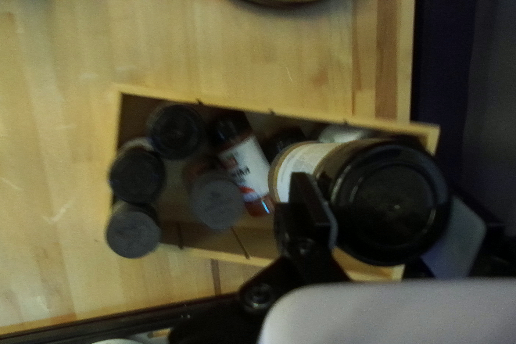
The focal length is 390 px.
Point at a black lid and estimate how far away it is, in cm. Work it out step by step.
Pixel: (175, 134)
Edges: (148, 132), (204, 132)
Span in the image = 204 - 148 = 56 px
Actual span ≈ 4.2 cm
Distance = focal length · actual span / span in the image = 390 · 4.2 / 56 = 29.2 cm
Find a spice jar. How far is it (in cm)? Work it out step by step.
Pixel: (233, 139)
Edges: (221, 116), (269, 212)
Span in the image = √((269 - 221)² + (212 - 116)²) = 107 px
Actual span ≈ 11.1 cm
Distance = focal length · actual span / span in the image = 390 · 11.1 / 107 = 40.5 cm
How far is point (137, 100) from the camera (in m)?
0.39
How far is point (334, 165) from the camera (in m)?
0.14
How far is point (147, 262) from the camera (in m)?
0.44
